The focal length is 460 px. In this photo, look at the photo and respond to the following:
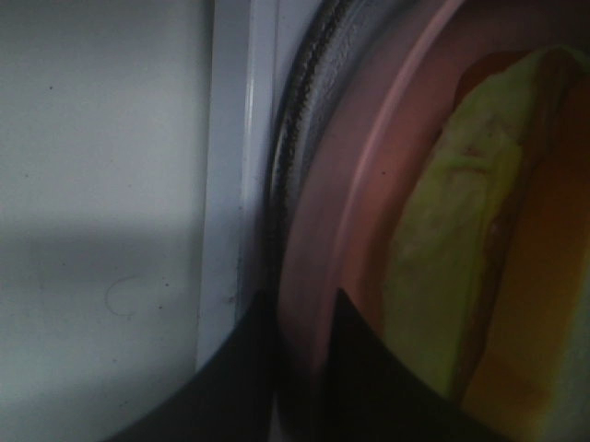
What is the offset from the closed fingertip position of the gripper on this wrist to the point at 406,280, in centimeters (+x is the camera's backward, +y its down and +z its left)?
(-1.2, -0.9, -3.2)

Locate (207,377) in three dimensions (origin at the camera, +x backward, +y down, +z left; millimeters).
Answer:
(-77, 29, 14)

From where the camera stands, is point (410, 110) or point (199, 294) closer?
point (410, 110)

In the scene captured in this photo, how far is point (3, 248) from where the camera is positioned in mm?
143

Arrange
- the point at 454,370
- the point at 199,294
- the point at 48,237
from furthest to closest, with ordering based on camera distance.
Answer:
the point at 199,294
the point at 48,237
the point at 454,370

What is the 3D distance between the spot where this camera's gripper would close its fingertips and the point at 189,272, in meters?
0.067

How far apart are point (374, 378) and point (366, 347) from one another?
0.034 ft

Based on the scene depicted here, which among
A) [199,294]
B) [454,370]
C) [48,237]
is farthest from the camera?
[199,294]

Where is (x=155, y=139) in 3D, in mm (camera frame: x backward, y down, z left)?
(-164, -23, 49)

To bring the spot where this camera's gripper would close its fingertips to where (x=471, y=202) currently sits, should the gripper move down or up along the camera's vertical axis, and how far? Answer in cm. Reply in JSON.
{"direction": "up", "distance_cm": 3.2}

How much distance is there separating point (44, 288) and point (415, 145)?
0.410 ft

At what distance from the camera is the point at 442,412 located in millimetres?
66

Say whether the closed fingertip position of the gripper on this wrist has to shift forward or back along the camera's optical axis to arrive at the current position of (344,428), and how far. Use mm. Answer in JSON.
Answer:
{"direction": "back", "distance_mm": 48}

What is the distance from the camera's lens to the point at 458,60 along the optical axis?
0.136m

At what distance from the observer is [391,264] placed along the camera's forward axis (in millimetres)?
133

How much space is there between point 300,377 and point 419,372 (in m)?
0.051

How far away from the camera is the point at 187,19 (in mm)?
166

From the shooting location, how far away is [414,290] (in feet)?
0.433

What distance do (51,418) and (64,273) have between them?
4.8cm

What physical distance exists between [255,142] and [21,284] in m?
0.088

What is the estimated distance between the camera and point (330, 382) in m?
0.089

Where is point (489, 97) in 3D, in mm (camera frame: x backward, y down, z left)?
(-136, -31, -57)

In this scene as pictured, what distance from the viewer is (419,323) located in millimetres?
130

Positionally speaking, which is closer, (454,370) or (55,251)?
(454,370)

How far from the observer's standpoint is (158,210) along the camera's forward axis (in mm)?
166

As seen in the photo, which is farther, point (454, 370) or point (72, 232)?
point (72, 232)

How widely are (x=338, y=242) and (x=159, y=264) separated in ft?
0.323
